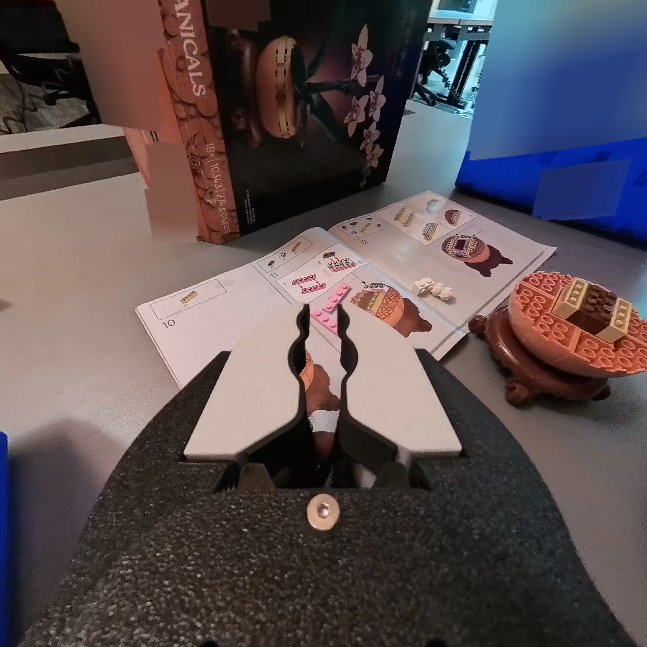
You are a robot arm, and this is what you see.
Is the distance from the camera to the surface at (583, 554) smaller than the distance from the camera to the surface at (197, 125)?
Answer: yes
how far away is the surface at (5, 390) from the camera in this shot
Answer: 16.1cm
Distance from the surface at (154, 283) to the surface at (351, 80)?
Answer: 25.6cm
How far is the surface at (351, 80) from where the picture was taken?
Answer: 25.2cm
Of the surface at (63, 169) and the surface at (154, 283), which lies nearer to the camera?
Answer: the surface at (154, 283)
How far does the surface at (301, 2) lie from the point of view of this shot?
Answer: 19.0cm
